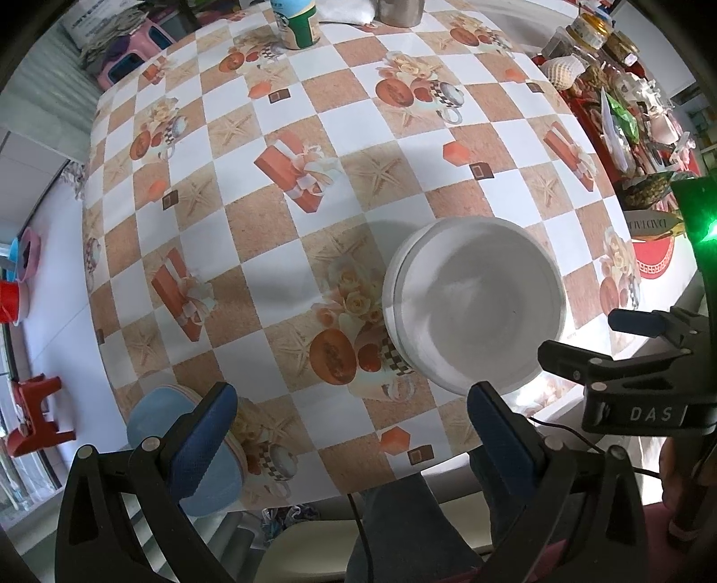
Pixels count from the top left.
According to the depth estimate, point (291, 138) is 235 mm from the camera.
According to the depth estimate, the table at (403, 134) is 233 mm from the camera.
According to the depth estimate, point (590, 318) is 229 mm from the camera.
